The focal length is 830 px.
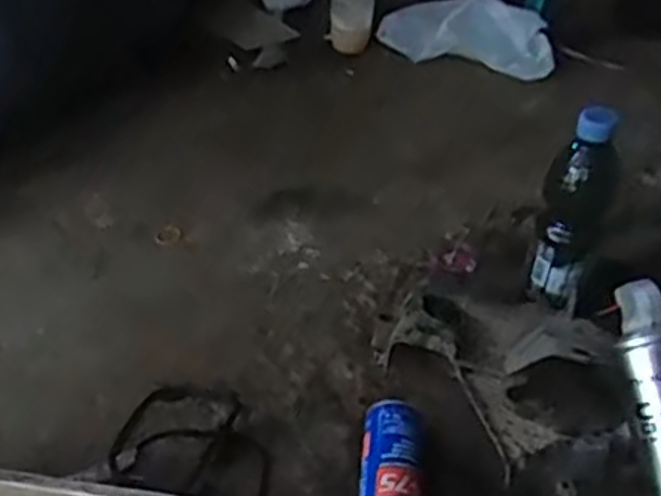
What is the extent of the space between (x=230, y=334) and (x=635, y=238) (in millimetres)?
491

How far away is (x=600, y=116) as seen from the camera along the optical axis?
78.4 centimetres

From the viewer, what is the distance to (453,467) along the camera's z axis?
0.763 metres

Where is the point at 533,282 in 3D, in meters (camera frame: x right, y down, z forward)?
(0.206, 0.040, 0.885)

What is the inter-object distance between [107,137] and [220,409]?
52.1cm

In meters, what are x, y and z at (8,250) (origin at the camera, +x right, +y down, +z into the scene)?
(-0.400, 0.003, 1.014)

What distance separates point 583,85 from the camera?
1.285 metres

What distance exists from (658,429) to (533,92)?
721 mm

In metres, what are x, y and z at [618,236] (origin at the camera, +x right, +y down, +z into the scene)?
(0.335, -0.006, 1.033)

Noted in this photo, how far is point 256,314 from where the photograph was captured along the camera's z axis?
35.88 inches

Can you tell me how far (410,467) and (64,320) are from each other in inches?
16.89

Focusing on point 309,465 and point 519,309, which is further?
point 519,309

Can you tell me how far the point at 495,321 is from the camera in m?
0.839

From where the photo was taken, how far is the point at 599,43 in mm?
1339

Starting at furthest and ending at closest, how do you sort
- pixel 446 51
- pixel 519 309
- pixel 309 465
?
1. pixel 446 51
2. pixel 519 309
3. pixel 309 465

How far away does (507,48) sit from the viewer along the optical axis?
4.159 feet

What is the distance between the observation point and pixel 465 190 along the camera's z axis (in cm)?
110.6

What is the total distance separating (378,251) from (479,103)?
0.436m

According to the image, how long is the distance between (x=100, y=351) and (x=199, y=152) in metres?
0.379

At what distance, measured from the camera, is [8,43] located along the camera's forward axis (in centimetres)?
117.3

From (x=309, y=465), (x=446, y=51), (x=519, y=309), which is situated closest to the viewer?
(x=309, y=465)
